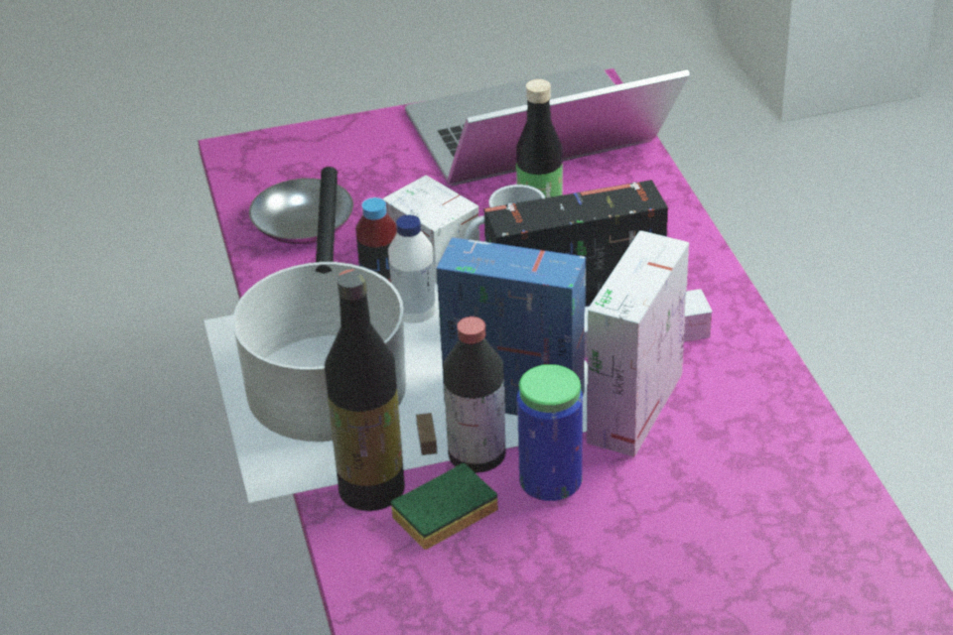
**Question:** I want to know how far the pot @ (306,332) is from the laptop @ (570,117). Use metres.
**Answer:** Approximately 0.5 meters

**Question:** is the bottle @ (363,405) thinner than 0.13 meters across
Write 1 for yes and 0 for no.
**Answer:** 1

**Question:** Which one is deeper in the image, the bottle @ (363,405) or the laptop @ (570,117)?
**Answer:** The laptop

